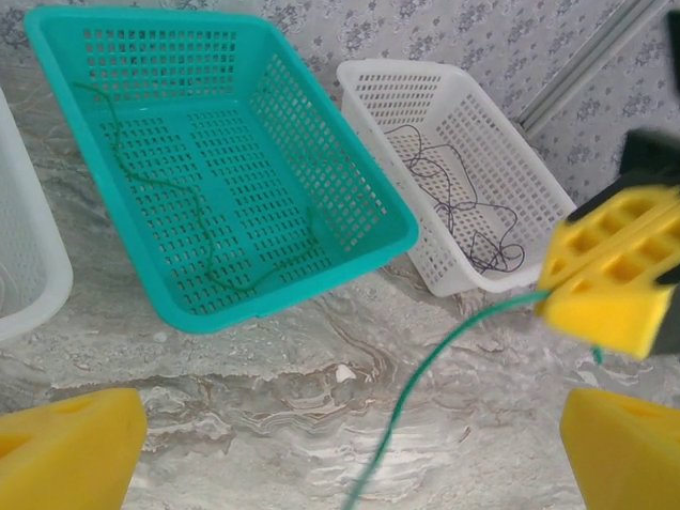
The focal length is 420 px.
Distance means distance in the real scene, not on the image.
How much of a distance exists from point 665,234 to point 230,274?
1.203 feet

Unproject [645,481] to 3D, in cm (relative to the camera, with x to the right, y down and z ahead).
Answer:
(5.1, 3.8, 6.9)

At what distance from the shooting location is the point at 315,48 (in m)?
0.596

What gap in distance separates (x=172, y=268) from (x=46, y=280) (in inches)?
5.67

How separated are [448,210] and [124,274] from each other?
0.434 m

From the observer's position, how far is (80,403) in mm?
84

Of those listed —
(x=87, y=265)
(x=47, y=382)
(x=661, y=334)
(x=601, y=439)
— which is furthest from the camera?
(x=87, y=265)

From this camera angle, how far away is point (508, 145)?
61.1 cm

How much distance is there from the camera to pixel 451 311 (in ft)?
1.730

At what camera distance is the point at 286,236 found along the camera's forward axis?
483 mm

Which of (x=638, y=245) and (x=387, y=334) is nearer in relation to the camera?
(x=638, y=245)

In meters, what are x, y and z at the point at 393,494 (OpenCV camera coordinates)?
(0.050, 0.221, 0.383)

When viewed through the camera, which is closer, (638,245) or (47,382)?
(638,245)

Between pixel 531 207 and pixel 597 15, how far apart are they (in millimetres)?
417

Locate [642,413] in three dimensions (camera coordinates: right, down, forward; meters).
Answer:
(0.056, 0.029, 0.076)

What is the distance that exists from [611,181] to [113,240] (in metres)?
0.844

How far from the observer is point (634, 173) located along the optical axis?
0.169m

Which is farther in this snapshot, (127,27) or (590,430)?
(127,27)

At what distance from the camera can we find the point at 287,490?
0.352 meters

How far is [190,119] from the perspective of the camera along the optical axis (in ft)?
1.711

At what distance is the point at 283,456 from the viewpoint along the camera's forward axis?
1.195 ft

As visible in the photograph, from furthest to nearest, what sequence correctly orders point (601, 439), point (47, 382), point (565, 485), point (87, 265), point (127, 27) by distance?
1. point (565, 485)
2. point (127, 27)
3. point (87, 265)
4. point (47, 382)
5. point (601, 439)

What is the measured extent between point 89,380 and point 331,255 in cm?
26.7
